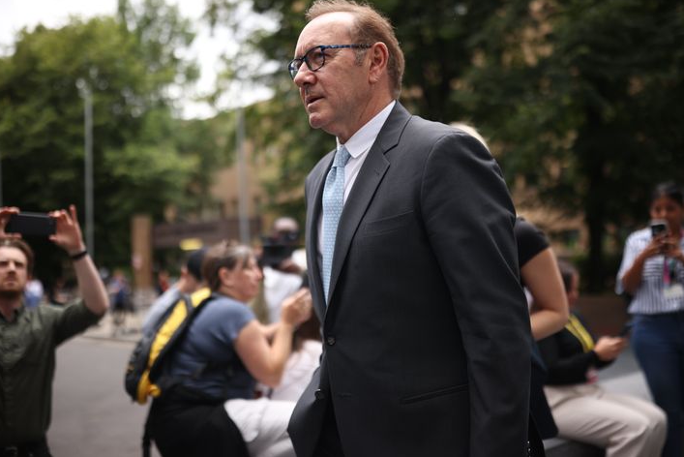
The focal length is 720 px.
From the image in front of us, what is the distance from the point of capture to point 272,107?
62.5 ft

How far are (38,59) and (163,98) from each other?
1042 inches

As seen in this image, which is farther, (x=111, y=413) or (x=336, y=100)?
(x=111, y=413)

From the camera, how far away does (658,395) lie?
4616mm

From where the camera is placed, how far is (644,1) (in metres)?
12.5

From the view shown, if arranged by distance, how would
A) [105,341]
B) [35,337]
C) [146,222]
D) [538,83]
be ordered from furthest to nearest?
[146,222]
[105,341]
[538,83]
[35,337]

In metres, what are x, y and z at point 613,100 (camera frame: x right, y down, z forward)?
(5.22, -2.46, 13.88)

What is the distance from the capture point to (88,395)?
10067 millimetres

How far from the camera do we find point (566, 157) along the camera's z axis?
1521cm

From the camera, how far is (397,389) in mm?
1879

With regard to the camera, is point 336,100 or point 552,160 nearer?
point 336,100

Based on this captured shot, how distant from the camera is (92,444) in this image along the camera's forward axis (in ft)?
22.6

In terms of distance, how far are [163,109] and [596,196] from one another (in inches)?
1029

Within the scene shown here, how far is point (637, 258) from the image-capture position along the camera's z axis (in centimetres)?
475

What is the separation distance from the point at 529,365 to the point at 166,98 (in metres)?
37.1

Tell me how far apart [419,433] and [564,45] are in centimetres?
1180

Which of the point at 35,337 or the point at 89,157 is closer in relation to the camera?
the point at 35,337

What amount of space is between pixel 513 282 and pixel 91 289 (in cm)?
238

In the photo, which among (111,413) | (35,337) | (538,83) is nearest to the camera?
(35,337)

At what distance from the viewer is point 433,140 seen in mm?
1897

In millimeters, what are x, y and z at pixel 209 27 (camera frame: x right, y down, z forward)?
(-3531, -5348, 19296)

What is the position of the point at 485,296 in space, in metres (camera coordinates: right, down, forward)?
(0.36, 0.17, 1.80)

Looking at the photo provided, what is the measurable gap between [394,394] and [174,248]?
139 feet
